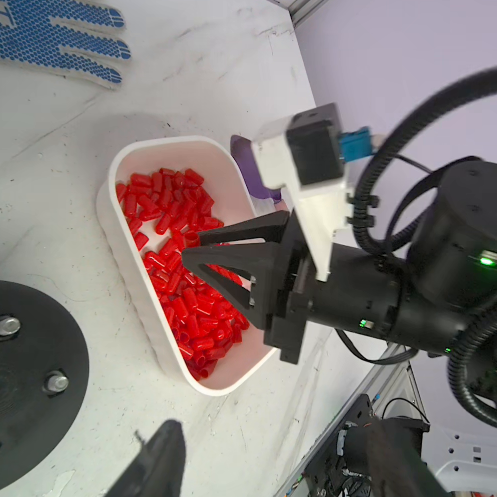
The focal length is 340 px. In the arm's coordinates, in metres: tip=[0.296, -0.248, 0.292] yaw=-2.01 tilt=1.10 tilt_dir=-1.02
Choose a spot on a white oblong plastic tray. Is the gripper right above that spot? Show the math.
White oblong plastic tray: at (185, 151)
Where the gripper would land: (69, 411)
Gap right in the image ≈ 0.080 m
Gap up in the image ≈ 0.248 m
Image right, in the arm's axes = (cos(yaw), sin(yaw)) = (cos(-2.01), sin(-2.01)) = (-0.425, -0.905)
Image up, in the arm's axes = (-sin(yaw), cos(yaw)) = (0.905, -0.425)
Move = gap right × image right + gap up × image up = 0.080 × (-0.425, -0.905) + 0.248 × (0.905, -0.425) = (0.190, -0.178) m
Goal = tip + move = (0.296, -0.248) + (0.190, -0.178) = (0.486, -0.426) m
Length of the move = √(0.190² + (-0.178)²) = 0.260 m
Lined up (within 0.02 m)? 0.260 ≥ 0.02, so no
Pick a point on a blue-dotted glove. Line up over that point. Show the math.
Blue-dotted glove: at (12, 8)
Where the gripper would land: (69, 411)
Gap right in the image ≈ -0.092 m
Gap up in the image ≈ 0.323 m
Image right, in the arm's axes = (cos(yaw), sin(yaw)) = (cos(-2.01), sin(-2.01)) = (-0.425, -0.905)
Image up, in the arm's axes = (-sin(yaw), cos(yaw)) = (0.905, -0.425)
Move = gap right × image right + gap up × image up = -0.092 × (-0.425, -0.905) + 0.323 × (0.905, -0.425) = (0.331, -0.054) m
Goal = tip + move = (0.296, -0.248) + (0.331, -0.054) = (0.627, -0.302) m
Length of the move = √(0.331² + (-0.054)²) = 0.335 m
Lined up already (within 0.02 m)? 0.335 ≥ 0.02, so no
